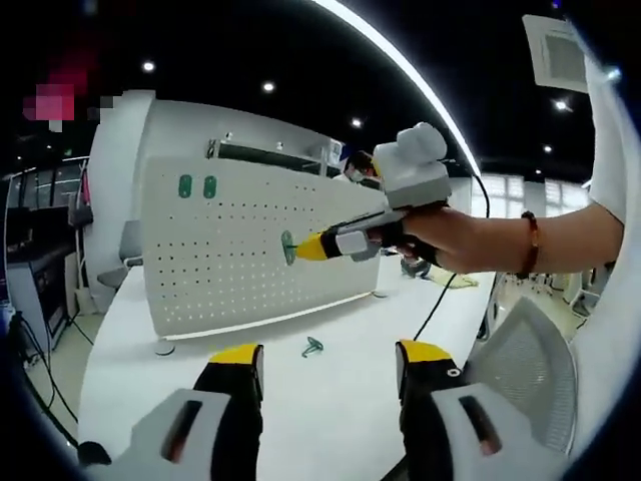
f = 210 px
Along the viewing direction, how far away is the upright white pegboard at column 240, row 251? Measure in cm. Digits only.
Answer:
42.3
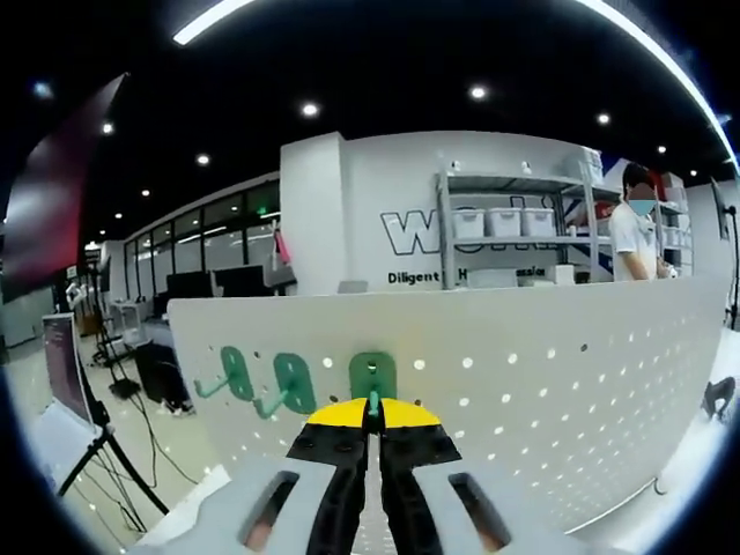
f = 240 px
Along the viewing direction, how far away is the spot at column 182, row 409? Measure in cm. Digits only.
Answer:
142.0
